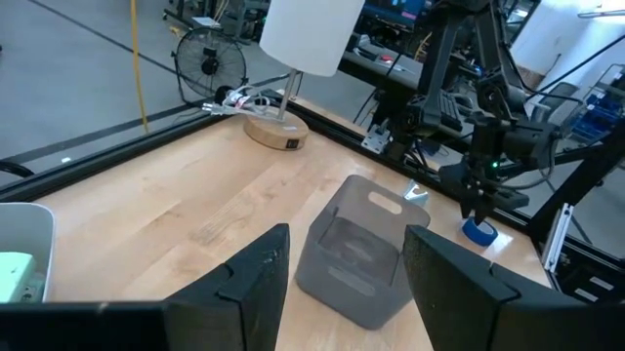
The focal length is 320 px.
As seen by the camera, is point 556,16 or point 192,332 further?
point 556,16

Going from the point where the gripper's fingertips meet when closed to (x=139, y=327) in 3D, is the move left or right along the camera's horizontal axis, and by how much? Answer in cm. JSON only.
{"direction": "left", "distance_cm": 3.0}

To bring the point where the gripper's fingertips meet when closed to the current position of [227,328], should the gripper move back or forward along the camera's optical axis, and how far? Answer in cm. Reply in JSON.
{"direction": "back", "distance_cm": 5.6}

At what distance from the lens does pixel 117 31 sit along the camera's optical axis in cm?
344.2

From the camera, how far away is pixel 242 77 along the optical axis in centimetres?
271.9

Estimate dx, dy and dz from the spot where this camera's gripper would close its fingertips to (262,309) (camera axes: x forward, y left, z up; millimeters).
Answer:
(-36, 22, -11)

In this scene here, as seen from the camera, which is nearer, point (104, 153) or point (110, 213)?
point (110, 213)

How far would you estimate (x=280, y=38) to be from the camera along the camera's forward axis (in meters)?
0.551

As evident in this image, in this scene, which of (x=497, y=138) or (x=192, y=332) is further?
(x=497, y=138)

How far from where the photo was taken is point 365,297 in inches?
13.61

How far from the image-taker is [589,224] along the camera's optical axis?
321.4 centimetres

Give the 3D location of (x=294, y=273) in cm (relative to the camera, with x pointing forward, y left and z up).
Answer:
(40.3, 2.6, -12.0)

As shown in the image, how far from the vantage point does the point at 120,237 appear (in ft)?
1.180

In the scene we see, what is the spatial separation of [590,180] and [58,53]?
3.519 metres

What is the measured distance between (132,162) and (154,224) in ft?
0.444

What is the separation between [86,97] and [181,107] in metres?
0.635

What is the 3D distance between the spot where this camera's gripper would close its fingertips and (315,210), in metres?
0.421

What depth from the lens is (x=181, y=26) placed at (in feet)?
13.862

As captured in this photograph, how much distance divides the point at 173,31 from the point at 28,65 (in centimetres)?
182.5

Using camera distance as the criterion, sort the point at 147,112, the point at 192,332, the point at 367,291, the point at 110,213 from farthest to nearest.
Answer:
1. the point at 147,112
2. the point at 110,213
3. the point at 367,291
4. the point at 192,332

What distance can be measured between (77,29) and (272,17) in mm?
3677

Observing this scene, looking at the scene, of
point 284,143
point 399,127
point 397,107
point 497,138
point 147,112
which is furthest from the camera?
point 147,112

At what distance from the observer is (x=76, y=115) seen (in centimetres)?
201.9

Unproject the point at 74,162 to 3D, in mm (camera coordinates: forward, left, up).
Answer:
(405, 310, 22)

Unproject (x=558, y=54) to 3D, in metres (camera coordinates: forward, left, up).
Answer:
(4.186, -3.254, 1.675)

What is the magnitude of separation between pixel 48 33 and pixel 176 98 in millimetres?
1415

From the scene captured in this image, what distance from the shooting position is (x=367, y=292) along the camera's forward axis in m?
0.340
